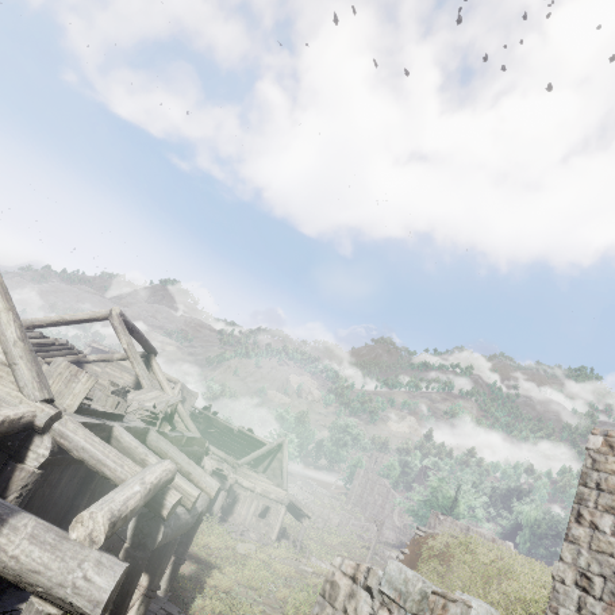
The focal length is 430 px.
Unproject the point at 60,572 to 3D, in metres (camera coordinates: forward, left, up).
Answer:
(4.49, 2.56, -2.77)

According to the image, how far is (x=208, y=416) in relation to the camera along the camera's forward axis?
3329cm

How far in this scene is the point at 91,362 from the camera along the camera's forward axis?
837 inches

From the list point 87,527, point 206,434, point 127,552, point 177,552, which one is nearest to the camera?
point 87,527

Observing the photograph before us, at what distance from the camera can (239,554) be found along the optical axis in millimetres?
16114

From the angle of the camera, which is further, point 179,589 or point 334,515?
point 334,515

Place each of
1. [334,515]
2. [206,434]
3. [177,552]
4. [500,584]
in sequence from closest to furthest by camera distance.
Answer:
1. [177,552]
2. [500,584]
3. [206,434]
4. [334,515]

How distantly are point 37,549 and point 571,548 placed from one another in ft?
26.2

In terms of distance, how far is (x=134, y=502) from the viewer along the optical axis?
18.4ft

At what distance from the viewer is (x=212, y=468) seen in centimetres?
2513

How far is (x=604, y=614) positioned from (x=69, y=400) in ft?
31.6

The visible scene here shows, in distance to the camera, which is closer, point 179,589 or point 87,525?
point 87,525

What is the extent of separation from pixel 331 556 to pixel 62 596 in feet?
107

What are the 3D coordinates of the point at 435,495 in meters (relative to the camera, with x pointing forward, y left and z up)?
(45.77, -13.99, -20.56)

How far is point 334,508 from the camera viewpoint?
60.4 meters

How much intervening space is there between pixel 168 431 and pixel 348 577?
35.9ft

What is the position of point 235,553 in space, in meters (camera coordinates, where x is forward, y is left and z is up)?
(16.11, 2.68, -9.35)

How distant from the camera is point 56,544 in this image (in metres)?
4.67

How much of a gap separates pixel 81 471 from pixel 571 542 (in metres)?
9.17

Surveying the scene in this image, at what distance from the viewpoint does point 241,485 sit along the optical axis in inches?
1097

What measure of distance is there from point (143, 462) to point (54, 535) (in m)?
4.46

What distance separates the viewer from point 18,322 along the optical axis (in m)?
7.78

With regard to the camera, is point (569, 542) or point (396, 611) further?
point (569, 542)
